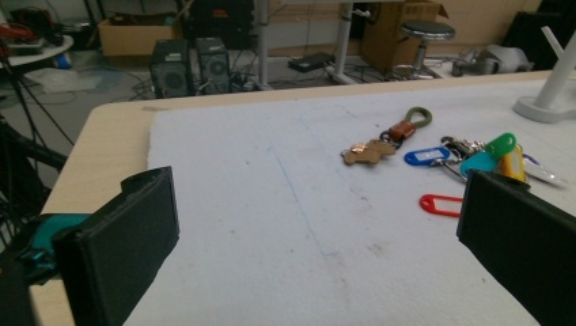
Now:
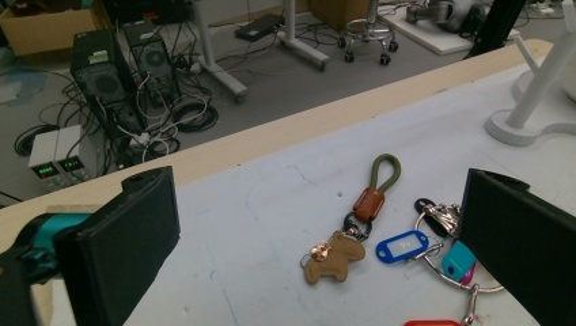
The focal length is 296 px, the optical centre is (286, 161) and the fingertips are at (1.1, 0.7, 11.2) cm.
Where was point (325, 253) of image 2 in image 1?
[361, 149]
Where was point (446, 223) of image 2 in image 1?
[466, 150]
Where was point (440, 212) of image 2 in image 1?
[463, 142]
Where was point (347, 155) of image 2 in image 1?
[386, 106]
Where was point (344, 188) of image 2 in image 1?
[381, 122]
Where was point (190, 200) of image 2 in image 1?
[256, 110]
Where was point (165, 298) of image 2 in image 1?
[231, 155]
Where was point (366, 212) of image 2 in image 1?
[398, 132]
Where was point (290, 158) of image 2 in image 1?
[338, 102]
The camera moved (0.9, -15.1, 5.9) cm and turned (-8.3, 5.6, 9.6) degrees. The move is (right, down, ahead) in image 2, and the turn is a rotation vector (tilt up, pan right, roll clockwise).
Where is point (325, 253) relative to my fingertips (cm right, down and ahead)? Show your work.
Same point in image 1: (361, 149)
Lens distortion: small
With the camera's turn undone = (361, 149) rotated by (8.3, -5.6, -9.6) degrees = (325, 96)
Disparity in y = 96 - 253 = -157 px
Pixels from centre = 96 - 161 = -65 px
Depth = (focal length · move down - pixels from centre · move ahead) / disparity = (296 · (-15.1) - (-65) · 5.9) / (-157) = (-4469.6 - (-383.5)) / (-157) = -4086.1 / (-157) = 26.0 cm
Right of the camera = (x - centre x) · depth / focal length = (325 - 286) · 26.0 / 296 = 3.4 cm
Down from the camera = (y - centre y) · depth / focal length = (253 - 161) · 26.0 / 296 = 8.1 cm
From the fingertips = (right, down, depth) - fingertips = (3.4, 8.1, 26.0) - (1.1, 0.7, 11.2) = (2.3, 7.4, 14.8) cm
Would the fingertips close on that exact spot? no
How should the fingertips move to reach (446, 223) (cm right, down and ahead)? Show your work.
Same point in image 1: (466, 150)
Lens distortion: small
With the camera's turn undone = (466, 150) rotated by (8.3, -5.6, -9.6) degrees = (424, 82)
Disparity in y = 82 - 223 = -141 px
Pixels from centre = 82 - 161 = -79 px
Depth = (focal length · move down - pixels from centre · move ahead) / disparity = (296 · (-15.1) - (-79) · 5.9) / (-141) = (-4469.6 - (-466.1)) / (-141) = -4003.5 / (-141) = 28.4 cm
Right of the camera ≈ 15.5 cm
Down from the camera ≈ 6.0 cm
From the fingertips = (right, down, depth) - fingertips = (15.5, 6.0, 28.4) - (1.1, 0.7, 11.2) = (14.4, 5.3, 17.2) cm
Would the fingertips close on that exact spot? no
